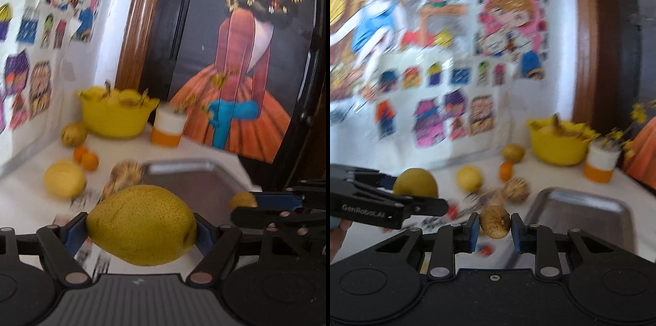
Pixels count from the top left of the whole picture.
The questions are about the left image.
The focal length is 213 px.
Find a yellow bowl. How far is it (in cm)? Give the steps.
Pixel: (115, 118)
Endpoints: (81, 108), (148, 118)
Size in the image = √((148 − 81)² + (118 − 108)²) = 68 px
Real size ≈ 16.3 cm
Depth = focal length × real size / size in the image = 213 × 16.3 / 68 = 51.1 cm
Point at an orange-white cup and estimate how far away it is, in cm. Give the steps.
Pixel: (169, 128)
Endpoints: (163, 146), (173, 107)
Size in the image = √((173 − 163)² + (146 − 107)²) = 40 px
Real size ≈ 10.1 cm
Depth = focal length × real size / size in the image = 213 × 10.1 / 40 = 53.8 cm
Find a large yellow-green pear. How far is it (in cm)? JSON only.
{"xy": [141, 225], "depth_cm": 11.2}
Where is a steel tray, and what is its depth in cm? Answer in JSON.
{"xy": [197, 181], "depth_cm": 41.6}
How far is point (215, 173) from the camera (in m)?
0.453
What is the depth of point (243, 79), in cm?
74.4
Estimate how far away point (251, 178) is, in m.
0.952
